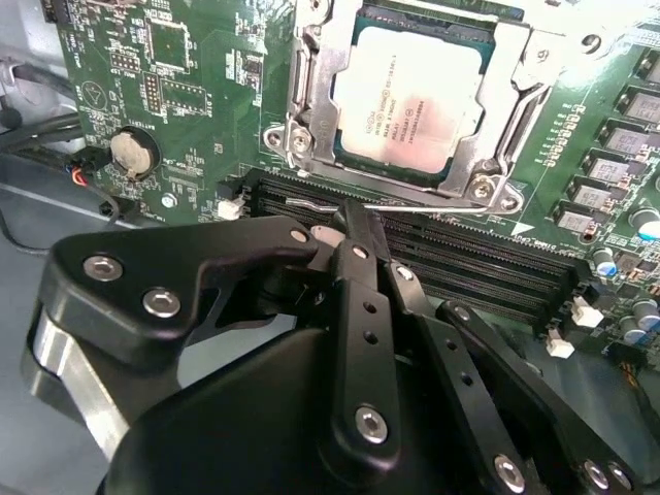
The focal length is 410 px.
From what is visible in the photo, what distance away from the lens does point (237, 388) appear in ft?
0.227

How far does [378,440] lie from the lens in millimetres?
63

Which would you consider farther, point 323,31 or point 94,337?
point 323,31

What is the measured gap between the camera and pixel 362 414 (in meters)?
0.065

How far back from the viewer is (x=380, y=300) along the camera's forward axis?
0.100 metres

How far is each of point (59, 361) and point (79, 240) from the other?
0.072 feet

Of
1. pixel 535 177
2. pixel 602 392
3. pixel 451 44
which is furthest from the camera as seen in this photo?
pixel 602 392

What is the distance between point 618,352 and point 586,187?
0.089m

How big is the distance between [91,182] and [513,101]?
17.9cm

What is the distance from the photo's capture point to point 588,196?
13.8 centimetres

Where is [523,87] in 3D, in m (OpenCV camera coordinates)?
(0.061, -0.049, 0.127)

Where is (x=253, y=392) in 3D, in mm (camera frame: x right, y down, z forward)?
(-13, 25, 70)

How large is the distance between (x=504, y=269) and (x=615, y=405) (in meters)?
0.073

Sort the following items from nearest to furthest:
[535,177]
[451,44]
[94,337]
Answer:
[94,337] → [451,44] → [535,177]

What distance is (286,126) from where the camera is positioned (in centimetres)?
15.6

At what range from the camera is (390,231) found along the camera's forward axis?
176mm

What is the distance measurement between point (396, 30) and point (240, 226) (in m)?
0.077

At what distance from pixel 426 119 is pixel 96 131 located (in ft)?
0.498

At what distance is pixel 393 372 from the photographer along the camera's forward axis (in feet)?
0.254

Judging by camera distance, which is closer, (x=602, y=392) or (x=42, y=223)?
(x=602, y=392)

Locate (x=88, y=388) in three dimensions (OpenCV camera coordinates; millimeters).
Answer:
(-40, 24, 67)

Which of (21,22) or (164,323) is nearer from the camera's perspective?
(164,323)

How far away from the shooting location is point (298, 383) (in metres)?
0.075
